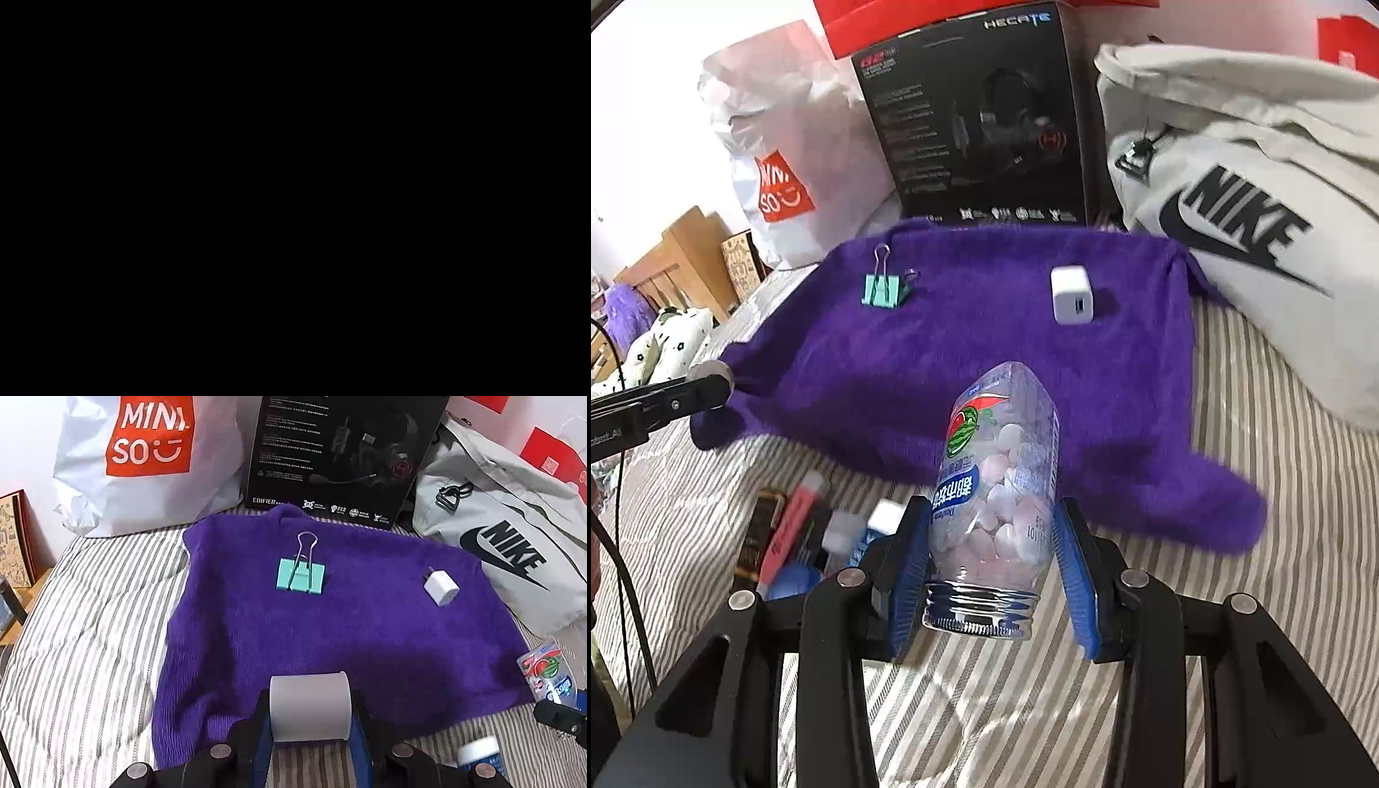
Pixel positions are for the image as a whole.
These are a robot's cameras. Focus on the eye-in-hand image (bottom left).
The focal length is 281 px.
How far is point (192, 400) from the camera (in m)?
0.153
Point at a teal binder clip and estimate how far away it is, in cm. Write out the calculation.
Pixel: (300, 574)
Endpoints: (280, 559), (324, 565)
Size in pixels = √((324 - 280)² + (565 - 559)²) = 44 px
Actual size ≈ 4.0 cm
Distance from the camera = focal length · actual size / size in pixels = 281 · 4.0 / 44 = 25.5 cm
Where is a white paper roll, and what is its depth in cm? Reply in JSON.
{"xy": [309, 705], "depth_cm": 10.1}
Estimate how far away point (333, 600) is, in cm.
25.8
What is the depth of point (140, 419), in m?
0.156
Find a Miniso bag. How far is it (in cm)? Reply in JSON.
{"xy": [149, 428], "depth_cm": 16.3}
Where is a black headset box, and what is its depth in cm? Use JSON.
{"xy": [345, 433], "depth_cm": 26.1}
